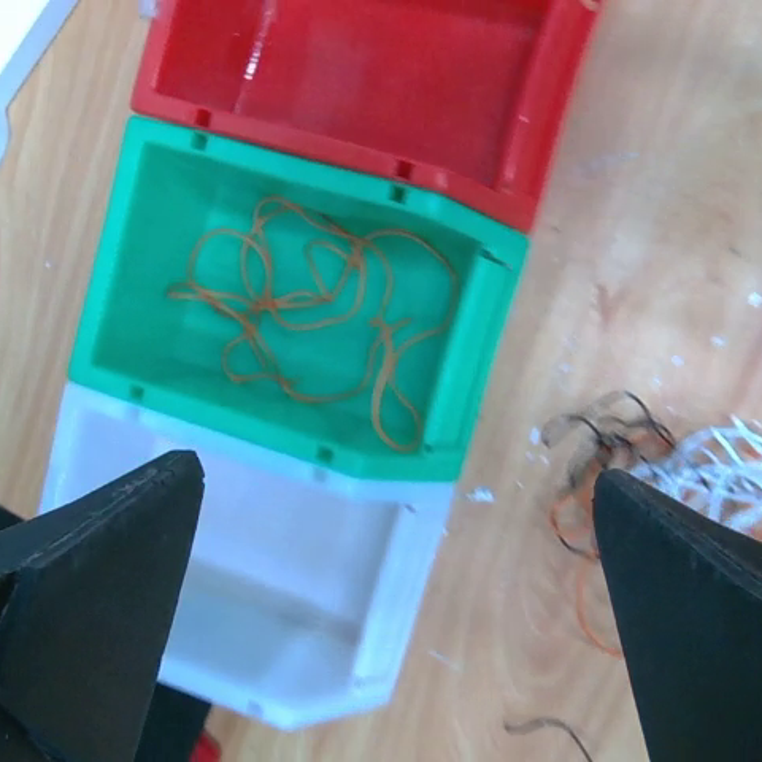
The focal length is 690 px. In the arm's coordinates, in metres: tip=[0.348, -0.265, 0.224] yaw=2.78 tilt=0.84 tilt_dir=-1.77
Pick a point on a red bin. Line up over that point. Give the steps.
Red bin: at (411, 91)
Where the gripper would land: (464, 409)
Offset right in the image ≈ -0.033 m
Offset up in the image ≈ 0.160 m
Image right, in the arm's axes = (cos(yaw), sin(yaw)) = (cos(2.78), sin(2.78)) = (-0.935, 0.354)
Image up, in the arm's axes = (-sin(yaw), cos(yaw)) = (-0.354, -0.935)
Move = offset right × image right + offset up × image up = -0.033 × (-0.935, 0.354) + 0.160 × (-0.354, -0.935) = (-0.026, -0.161) m
Target = tip + move = (0.348, -0.265) + (-0.026, -0.161) = (0.322, -0.426) m
Distance to move = √((-0.026)² + (-0.161)²) = 0.163 m
Already lined up (within 0.02 m)? 0.163 ≥ 0.02, so no
